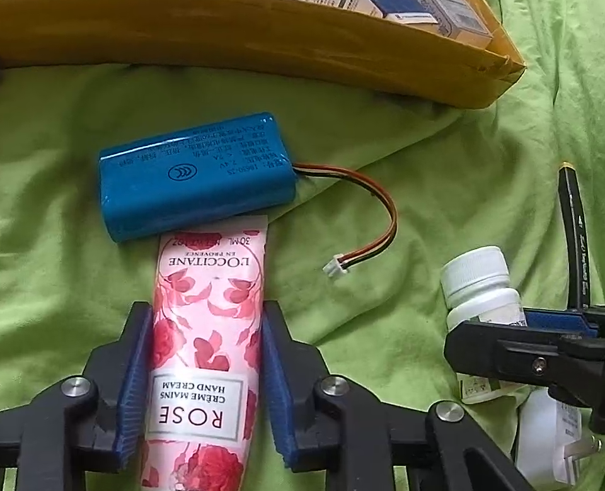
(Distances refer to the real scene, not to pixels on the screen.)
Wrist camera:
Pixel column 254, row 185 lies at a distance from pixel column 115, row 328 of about 6.4 cm.
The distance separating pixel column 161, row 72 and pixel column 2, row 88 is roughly 6.7 cm.
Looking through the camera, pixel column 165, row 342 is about 10.0 cm away.
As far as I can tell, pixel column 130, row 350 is 8.8 cm from the camera.
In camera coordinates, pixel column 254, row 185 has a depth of 12.4 cm.
